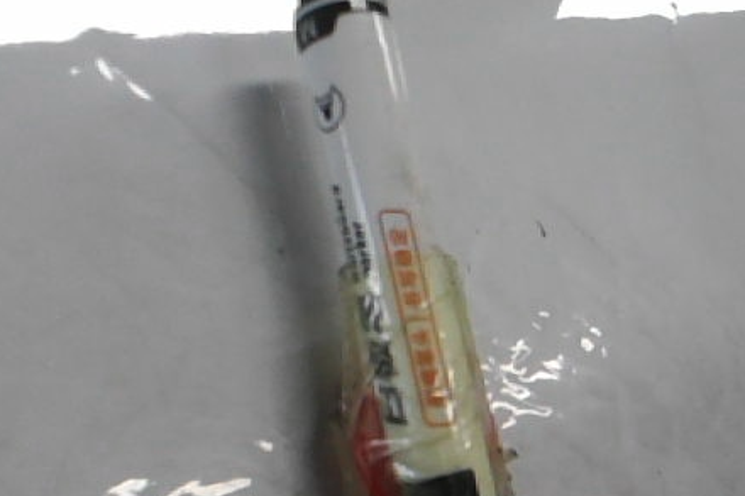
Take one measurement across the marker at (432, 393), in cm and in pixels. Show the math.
Physical size ≈ 2.3 cm
Opposite edges: (343, 416), (481, 381)
Size in pixels = sqrt((481 - 343)^2 + (416 - 381)^2) = 142 px
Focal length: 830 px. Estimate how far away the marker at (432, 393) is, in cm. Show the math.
Depth = focal length * physical size / size in pixels = 830 * 2.3 / 142 = 13.4 cm
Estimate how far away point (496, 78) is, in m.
0.17
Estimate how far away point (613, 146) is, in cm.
18.8
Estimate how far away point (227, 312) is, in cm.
13.0
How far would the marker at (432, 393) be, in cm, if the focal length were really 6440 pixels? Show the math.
Depth = focal length * physical size / size in pixels = 6440 * 2.3 / 142 = 104.3 cm
